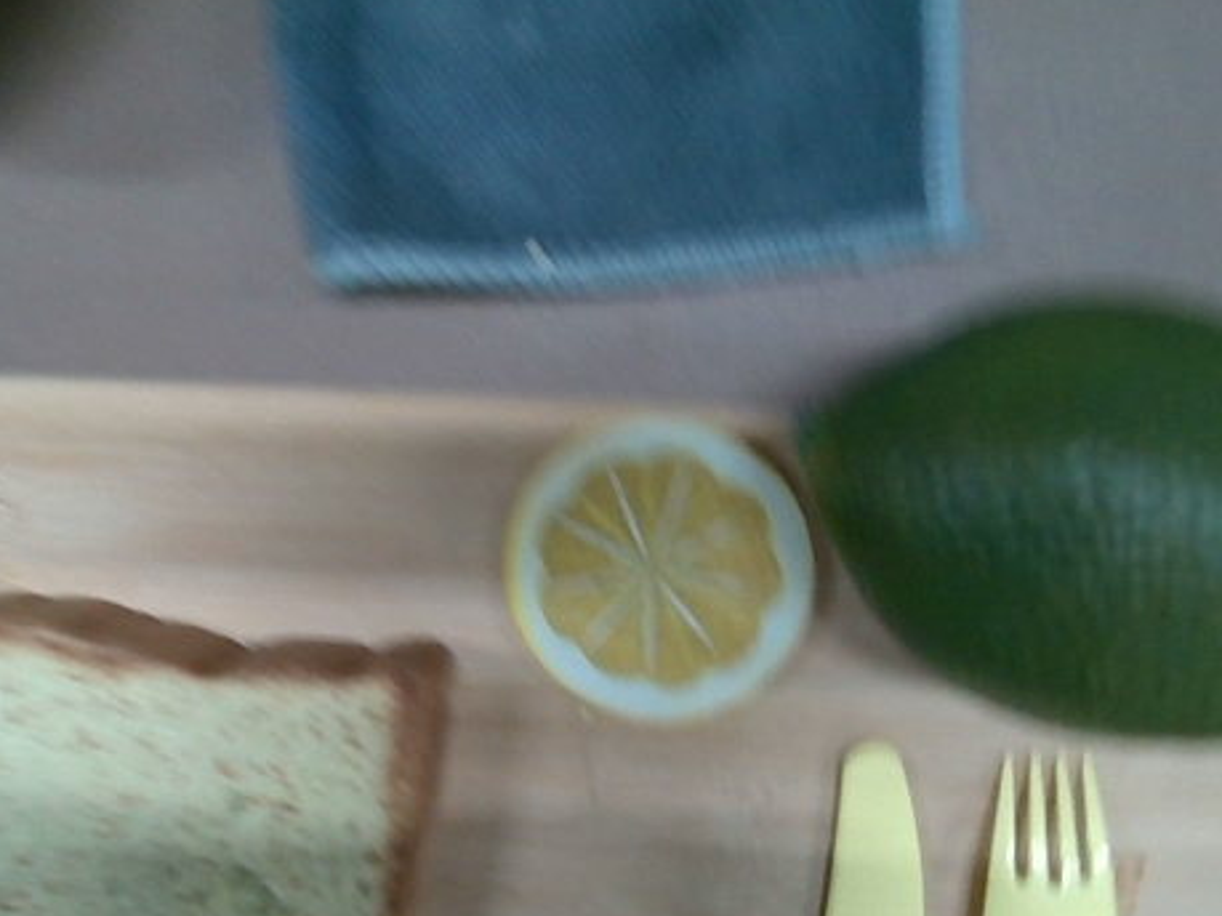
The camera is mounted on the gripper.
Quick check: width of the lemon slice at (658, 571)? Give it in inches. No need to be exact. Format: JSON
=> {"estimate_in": 2}
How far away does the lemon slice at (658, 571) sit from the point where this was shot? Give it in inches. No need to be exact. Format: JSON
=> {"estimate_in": 8}
